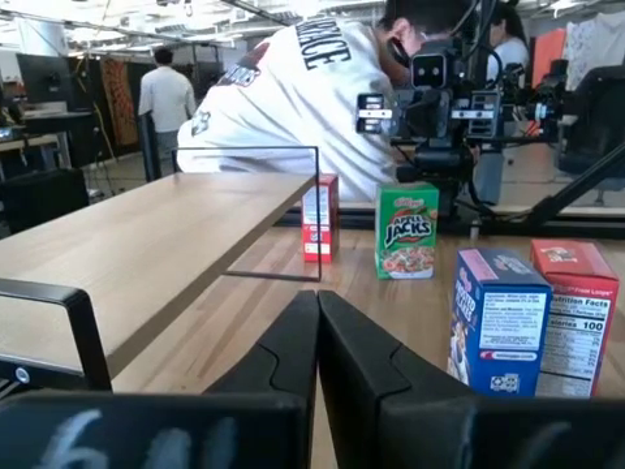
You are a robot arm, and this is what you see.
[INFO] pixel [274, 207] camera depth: 38.7 centimetres
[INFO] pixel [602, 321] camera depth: 29.5 centimetres
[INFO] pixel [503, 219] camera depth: 71.9 centimetres
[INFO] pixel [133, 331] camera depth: 18.9 centimetres
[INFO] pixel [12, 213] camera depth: 271.8 centimetres
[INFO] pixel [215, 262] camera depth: 26.9 centimetres
